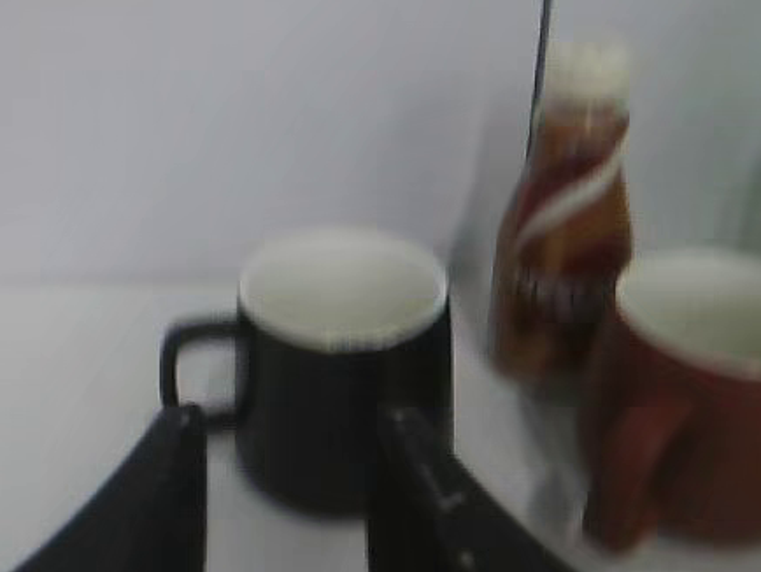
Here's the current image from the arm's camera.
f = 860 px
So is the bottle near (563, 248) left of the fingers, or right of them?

The answer is right.

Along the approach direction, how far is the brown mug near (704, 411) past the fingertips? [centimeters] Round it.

That'd be 15 cm.

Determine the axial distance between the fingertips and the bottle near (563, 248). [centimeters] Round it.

24 cm in the pointing direction.

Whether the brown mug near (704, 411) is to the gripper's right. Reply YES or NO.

YES

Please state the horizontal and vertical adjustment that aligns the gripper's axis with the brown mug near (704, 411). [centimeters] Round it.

The gripper should go 14 cm right and 8 cm down.

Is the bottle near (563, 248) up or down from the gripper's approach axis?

To aim directly at the bottle near (563, 248), the end effector must shift, in its own frame, down.

